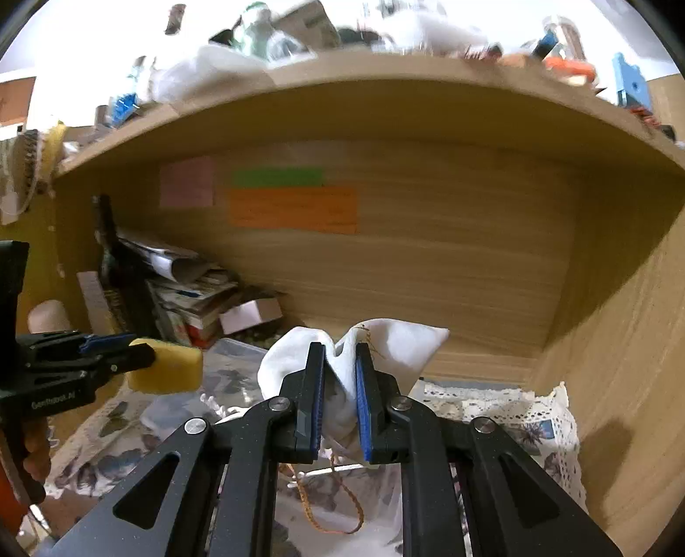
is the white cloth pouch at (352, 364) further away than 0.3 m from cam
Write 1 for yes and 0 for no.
0
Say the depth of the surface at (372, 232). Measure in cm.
35.3 cm
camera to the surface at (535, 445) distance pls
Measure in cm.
21.4 cm
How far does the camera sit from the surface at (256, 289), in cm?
39.8 cm
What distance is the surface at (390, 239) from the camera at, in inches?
13.8 in
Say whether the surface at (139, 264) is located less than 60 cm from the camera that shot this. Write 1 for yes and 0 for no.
1
